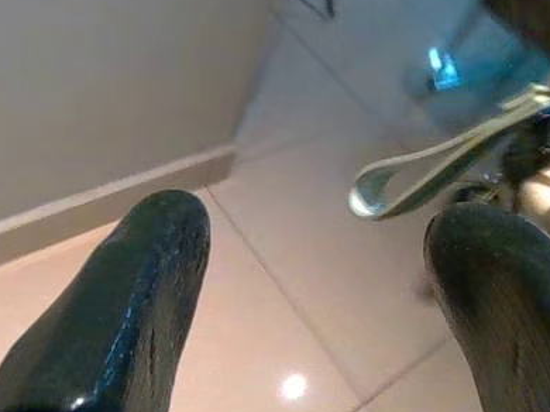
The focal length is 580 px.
Query: Compute the depth of the surface at (233, 71) in camera coordinates. Measure in mm.
Result: 914
Query: How far does the camera sit from the surface at (103, 144), in mm?
Result: 859
Query: If you measured straight from the surface at (294, 398) to the surface at (364, 357) with a ruler, what would you get, in mm?
Result: 151
Query: What depth would a depth sensor at the camera report for the surface at (294, 398), in mm?
Result: 925
Query: So how far away from us is the surface at (502, 287) in this picture, in mm?
Result: 79
